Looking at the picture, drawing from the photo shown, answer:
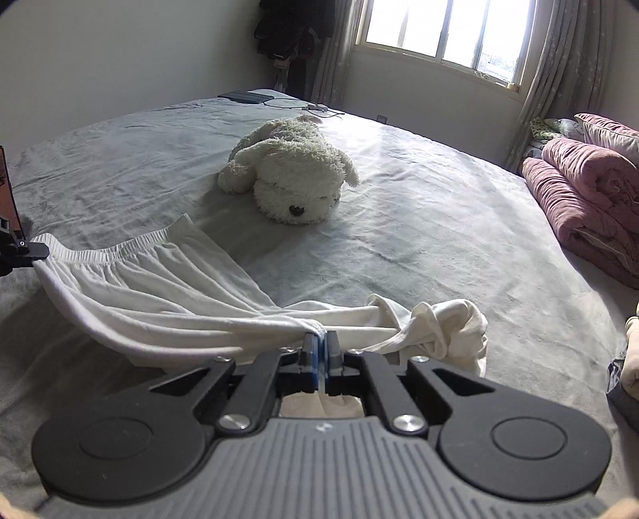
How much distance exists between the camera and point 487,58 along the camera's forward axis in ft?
5.38

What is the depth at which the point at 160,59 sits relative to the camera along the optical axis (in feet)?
4.22

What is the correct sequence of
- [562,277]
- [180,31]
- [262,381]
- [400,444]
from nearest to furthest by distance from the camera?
[400,444]
[262,381]
[562,277]
[180,31]

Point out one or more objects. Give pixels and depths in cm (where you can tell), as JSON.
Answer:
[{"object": "white trousers", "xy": [167, 291], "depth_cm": 26.7}, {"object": "plush dog", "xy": [291, 179], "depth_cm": 38.0}, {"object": "bed", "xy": [419, 223], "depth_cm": 48.2}, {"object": "rolled pink quilt", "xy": [582, 188]}]

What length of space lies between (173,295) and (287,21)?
2291mm

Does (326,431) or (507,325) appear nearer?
(326,431)

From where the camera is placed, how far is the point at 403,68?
6.164ft

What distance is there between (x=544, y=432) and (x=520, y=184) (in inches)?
47.70

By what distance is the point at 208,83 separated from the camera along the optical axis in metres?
1.71

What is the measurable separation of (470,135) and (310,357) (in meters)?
2.33

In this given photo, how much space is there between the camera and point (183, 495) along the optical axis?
0.03 metres

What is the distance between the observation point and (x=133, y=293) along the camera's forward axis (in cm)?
24.8

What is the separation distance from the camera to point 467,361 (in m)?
0.24

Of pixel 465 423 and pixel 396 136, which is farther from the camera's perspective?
pixel 396 136

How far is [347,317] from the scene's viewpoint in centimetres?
27.1

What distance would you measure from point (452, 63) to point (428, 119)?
0.55m

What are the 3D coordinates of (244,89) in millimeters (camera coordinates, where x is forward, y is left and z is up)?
(2014, 611, 1401)

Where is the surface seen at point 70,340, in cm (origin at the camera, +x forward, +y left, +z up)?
(19.2, 22.9, -6.9)
